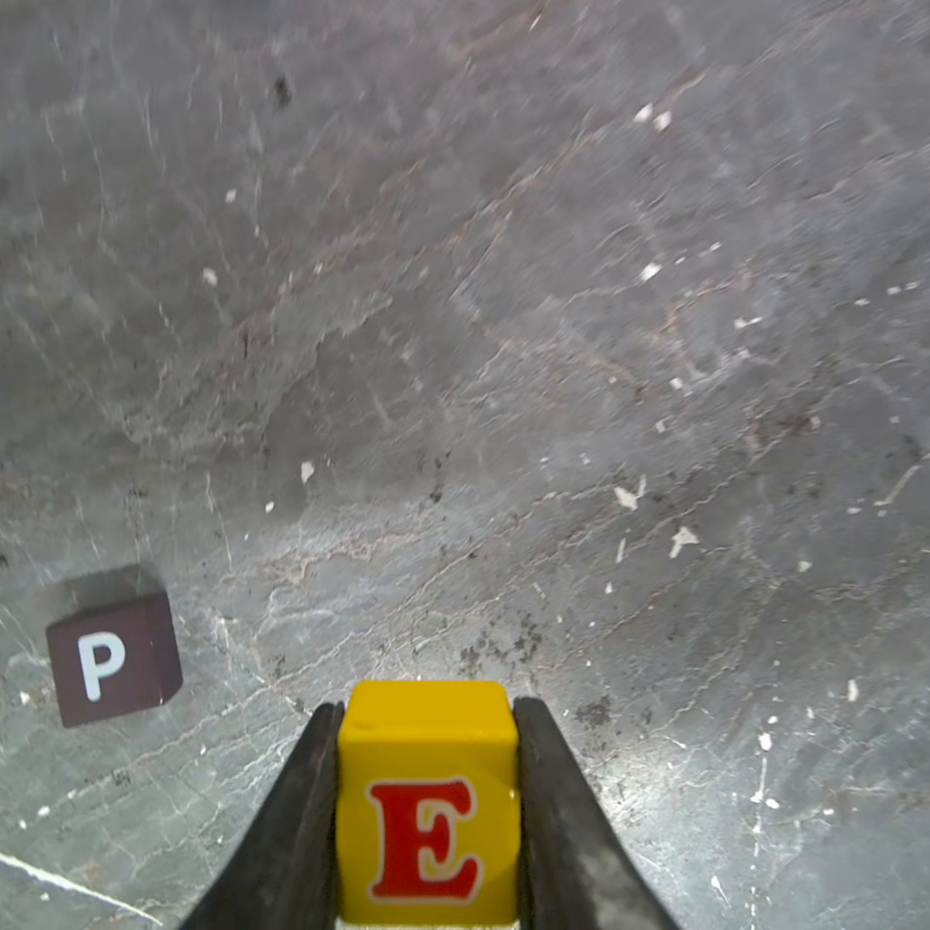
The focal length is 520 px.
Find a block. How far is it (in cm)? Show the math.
Position in the image: (429, 789)
Endpoints: (337, 802), (519, 804)
Apparent span = √((519 − 337)² + (804 − 802)²) = 182 px
Real span ≈ 2.6 cm
Distance = focal length × real span / apparent span = 520 × 2.6 / 182 = 7.4 cm
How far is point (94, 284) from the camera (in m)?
0.17
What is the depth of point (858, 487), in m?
0.18
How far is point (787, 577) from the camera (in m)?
0.18
